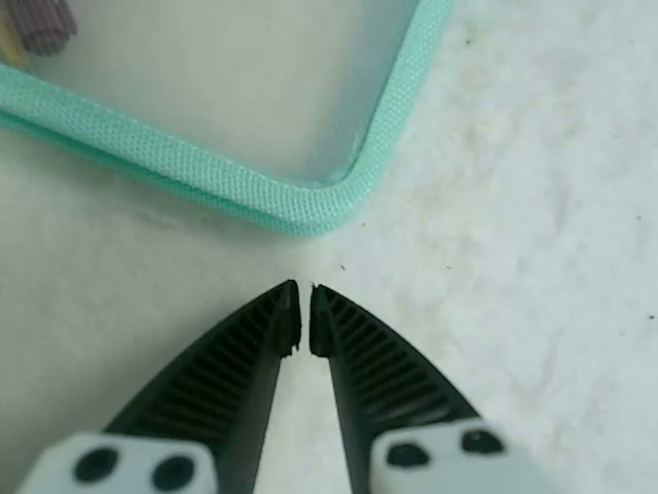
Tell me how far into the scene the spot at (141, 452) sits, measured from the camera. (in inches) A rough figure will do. 3 inches
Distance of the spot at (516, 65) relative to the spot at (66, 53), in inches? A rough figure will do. 7 inches
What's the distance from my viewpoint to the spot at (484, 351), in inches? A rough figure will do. 7 inches
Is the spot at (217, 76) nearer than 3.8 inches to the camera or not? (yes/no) no
